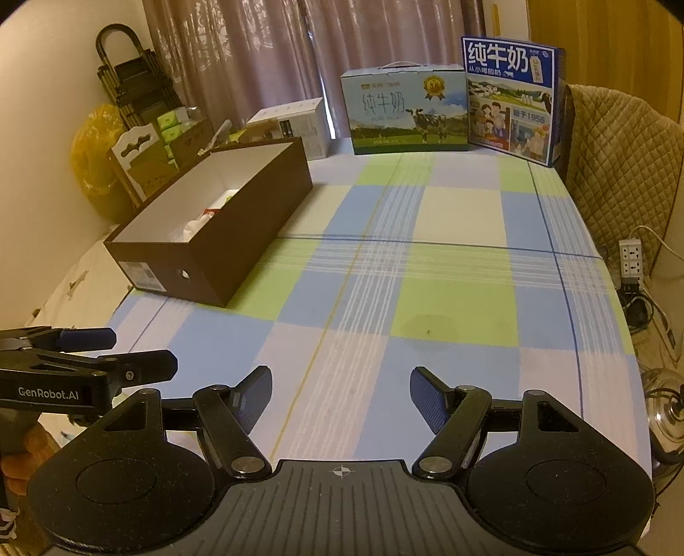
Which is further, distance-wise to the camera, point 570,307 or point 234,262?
point 234,262

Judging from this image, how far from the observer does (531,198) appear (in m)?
0.485

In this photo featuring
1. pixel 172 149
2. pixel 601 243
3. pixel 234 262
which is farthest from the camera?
pixel 172 149

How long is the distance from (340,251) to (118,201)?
61.85 inches

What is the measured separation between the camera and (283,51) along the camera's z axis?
1291 mm

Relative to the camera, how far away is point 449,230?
46.2 cm

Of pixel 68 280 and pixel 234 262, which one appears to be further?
pixel 68 280

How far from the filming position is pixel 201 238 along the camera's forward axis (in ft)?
1.204

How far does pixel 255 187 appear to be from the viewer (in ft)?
1.483

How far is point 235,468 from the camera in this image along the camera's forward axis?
0.055 m

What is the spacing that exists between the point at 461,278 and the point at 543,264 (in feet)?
0.417

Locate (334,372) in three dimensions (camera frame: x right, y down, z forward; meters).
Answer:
(-0.009, 0.081, 0.329)

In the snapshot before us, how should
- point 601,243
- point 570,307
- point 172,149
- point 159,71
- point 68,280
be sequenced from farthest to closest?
point 159,71, point 68,280, point 172,149, point 601,243, point 570,307

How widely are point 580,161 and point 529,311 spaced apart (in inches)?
21.76

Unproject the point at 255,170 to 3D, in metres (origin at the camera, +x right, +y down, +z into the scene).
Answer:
(-0.188, -0.271, 0.637)

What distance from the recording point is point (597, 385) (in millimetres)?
246

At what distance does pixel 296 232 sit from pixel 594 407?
49.5cm

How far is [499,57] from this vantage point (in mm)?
462

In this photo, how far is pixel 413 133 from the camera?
64.0 centimetres

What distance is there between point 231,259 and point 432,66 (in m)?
0.588

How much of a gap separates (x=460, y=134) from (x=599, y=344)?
538mm

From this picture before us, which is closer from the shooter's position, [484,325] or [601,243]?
[484,325]

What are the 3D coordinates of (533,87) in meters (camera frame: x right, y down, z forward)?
(0.383, -0.419, 0.453)
